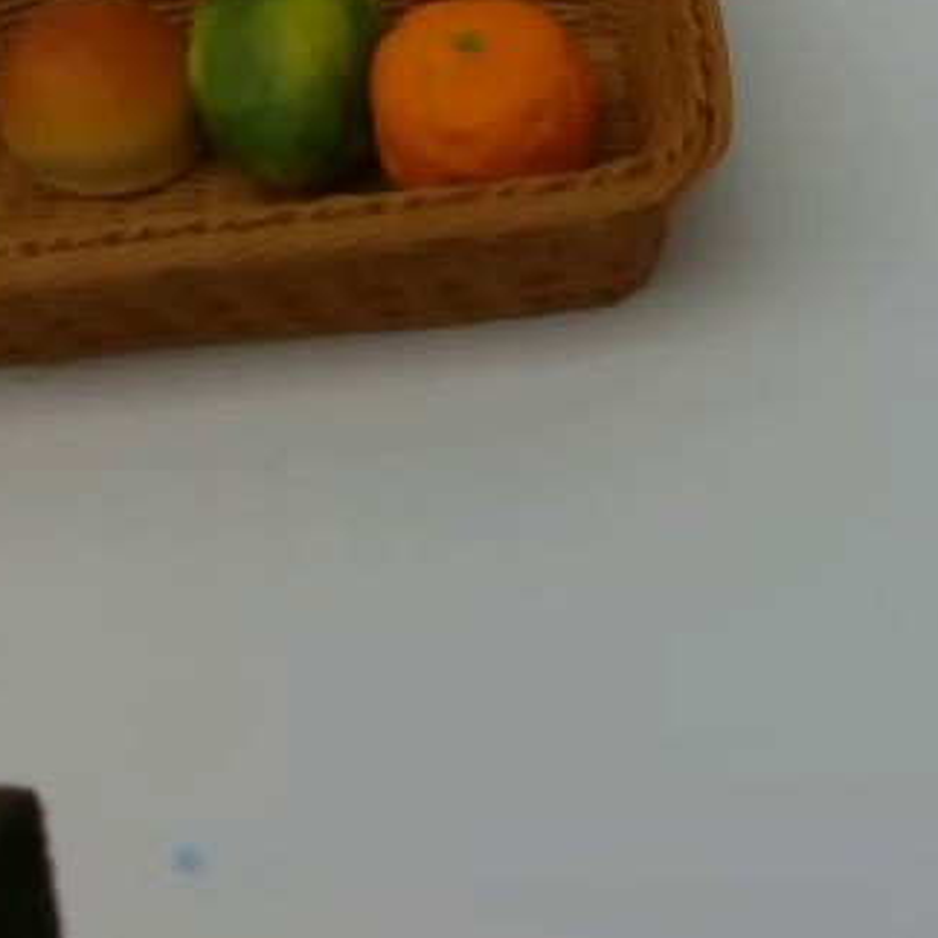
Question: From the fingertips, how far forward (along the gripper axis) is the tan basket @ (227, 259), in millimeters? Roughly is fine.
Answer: approximately 362 mm

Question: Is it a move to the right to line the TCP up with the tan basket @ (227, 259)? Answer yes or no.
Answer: no

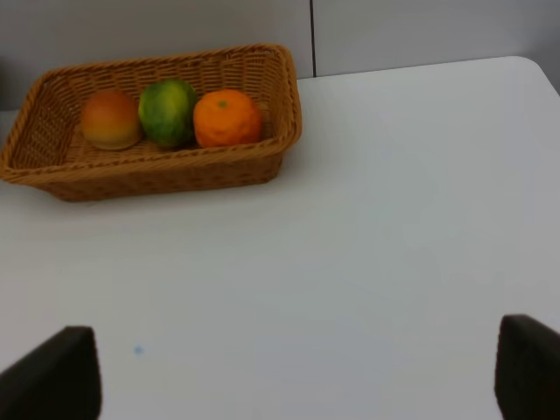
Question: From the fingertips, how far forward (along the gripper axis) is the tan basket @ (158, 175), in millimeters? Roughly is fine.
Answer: approximately 388 mm

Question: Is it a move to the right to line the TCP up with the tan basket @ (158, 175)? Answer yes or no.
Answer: no

